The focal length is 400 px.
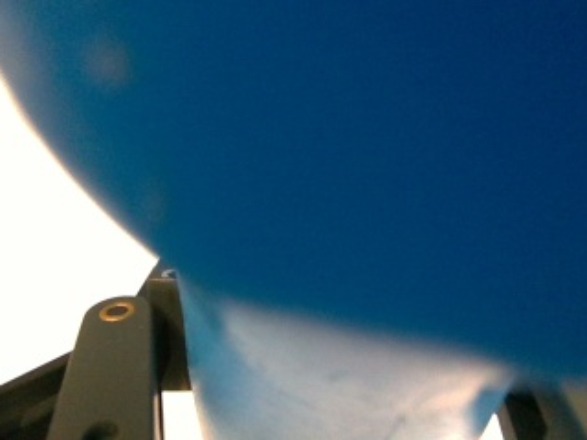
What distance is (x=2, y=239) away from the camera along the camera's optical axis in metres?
0.261

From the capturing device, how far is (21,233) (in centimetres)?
26.5

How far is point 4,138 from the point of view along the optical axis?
33.9 cm

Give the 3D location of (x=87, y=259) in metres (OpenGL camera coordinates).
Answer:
(-0.135, -0.026, -0.253)

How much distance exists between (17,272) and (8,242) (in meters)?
0.029

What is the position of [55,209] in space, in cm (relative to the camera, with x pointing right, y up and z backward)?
(-17.4, 0.7, -28.2)

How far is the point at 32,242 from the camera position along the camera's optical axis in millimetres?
260

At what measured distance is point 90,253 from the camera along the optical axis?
25.6cm

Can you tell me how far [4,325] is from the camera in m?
0.219

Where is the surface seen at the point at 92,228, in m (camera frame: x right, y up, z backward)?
(-0.141, -0.006, -0.273)

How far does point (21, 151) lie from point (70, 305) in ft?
0.580

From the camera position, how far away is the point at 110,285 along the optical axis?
0.241 metres

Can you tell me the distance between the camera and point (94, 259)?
0.254 meters

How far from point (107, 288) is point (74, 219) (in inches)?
2.83

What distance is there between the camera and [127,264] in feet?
0.830
